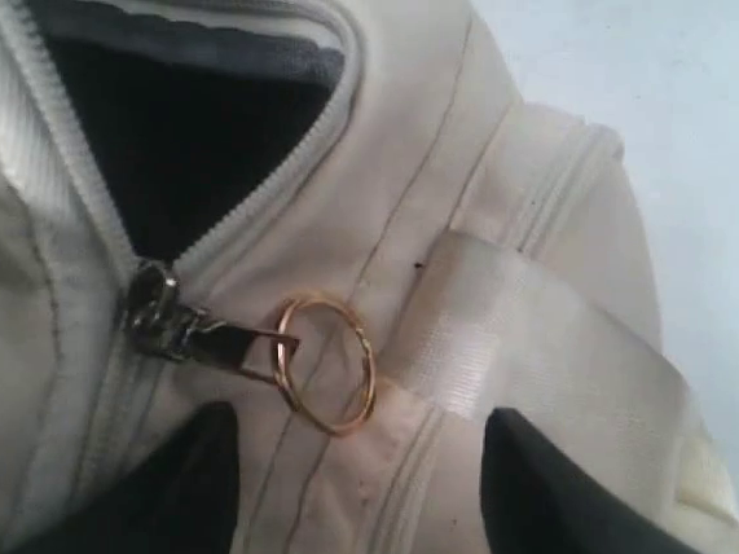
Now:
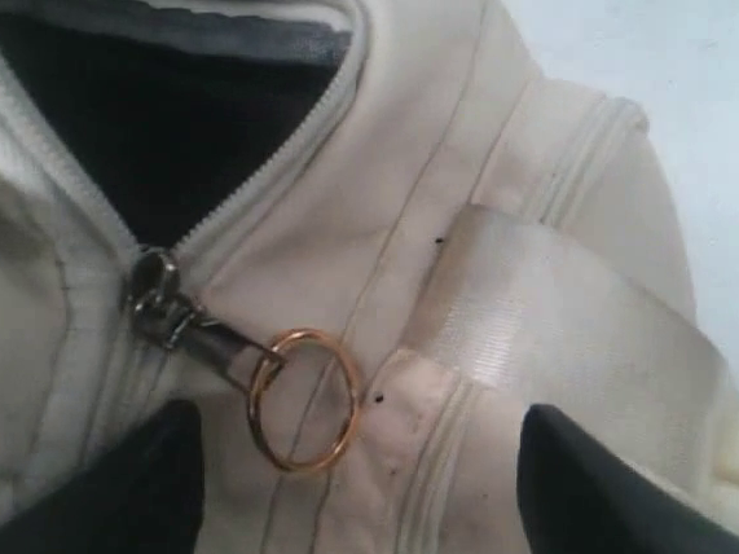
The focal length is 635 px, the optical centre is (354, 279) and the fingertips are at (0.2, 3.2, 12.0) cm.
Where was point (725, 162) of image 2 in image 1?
[687, 181]
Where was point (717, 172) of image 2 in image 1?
[679, 191]
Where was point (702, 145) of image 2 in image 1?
[665, 163]
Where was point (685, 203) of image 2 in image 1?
[647, 222]
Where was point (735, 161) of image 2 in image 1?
[697, 179]
